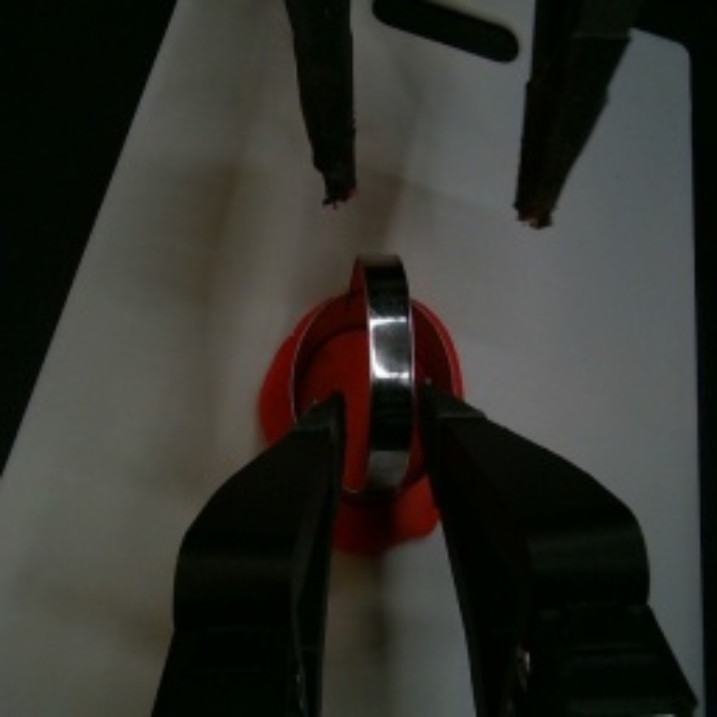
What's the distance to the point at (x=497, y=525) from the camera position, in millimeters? 83mm
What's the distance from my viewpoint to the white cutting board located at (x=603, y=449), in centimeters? 19cm
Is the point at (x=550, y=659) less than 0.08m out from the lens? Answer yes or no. yes
